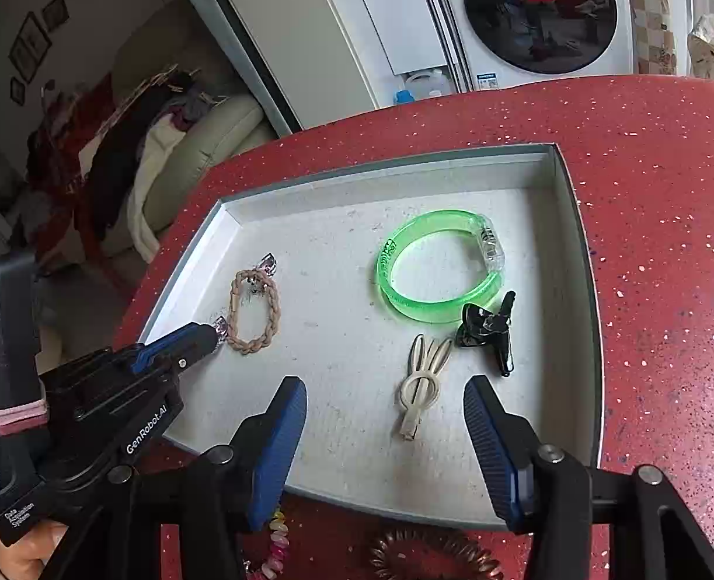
How far away from the viewer does the spot at pixel (x=380, y=220) sit?
A: 66.1 centimetres
B: 105.6 centimetres
C: 41.4 centimetres
D: 25.9 centimetres
Answer:
D: 25.9 centimetres
Tell me the distance between the spot at pixel (x=320, y=327) and the spot at pixel (x=213, y=486).
A: 27.9 centimetres
B: 15.7 centimetres
Answer:
B: 15.7 centimetres
How far away does the spot at pixel (x=331, y=261) sit from the point where this was shot?
A: 39.9 centimetres
B: 25.1 centimetres
Answer:
B: 25.1 centimetres
What's the depth of the spot at pixel (x=213, y=486) in this frame?
A: 6.6 centimetres
B: 3.1 centimetres
C: 1.5 centimetres
Answer:
A: 6.6 centimetres
What depth would a depth sensor at the camera report for the spot at pixel (x=222, y=107)?
A: 171.3 centimetres
B: 96.3 centimetres
C: 30.5 centimetres
D: 54.2 centimetres
Answer:
B: 96.3 centimetres
From this vantage point, how far off is the spot at pixel (x=477, y=70)?
A: 99.0 centimetres
B: 36.8 centimetres
C: 60.3 centimetres
Answer:
A: 99.0 centimetres
